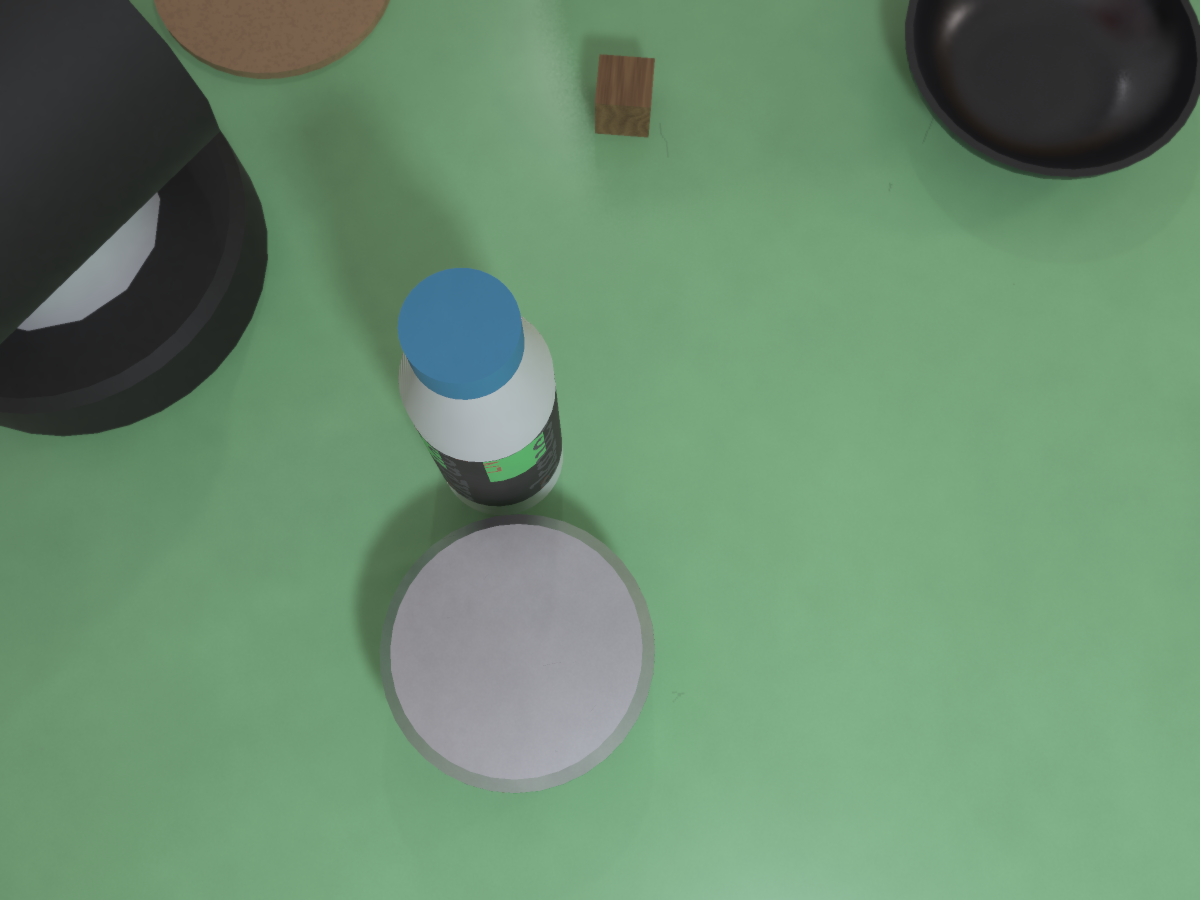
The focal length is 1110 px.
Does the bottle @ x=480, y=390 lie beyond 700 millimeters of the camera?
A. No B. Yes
A
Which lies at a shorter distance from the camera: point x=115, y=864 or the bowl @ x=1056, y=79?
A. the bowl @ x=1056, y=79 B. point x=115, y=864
B
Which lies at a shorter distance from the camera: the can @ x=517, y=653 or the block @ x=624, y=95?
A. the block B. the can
B
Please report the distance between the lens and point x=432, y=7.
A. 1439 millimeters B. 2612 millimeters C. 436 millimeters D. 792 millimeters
C
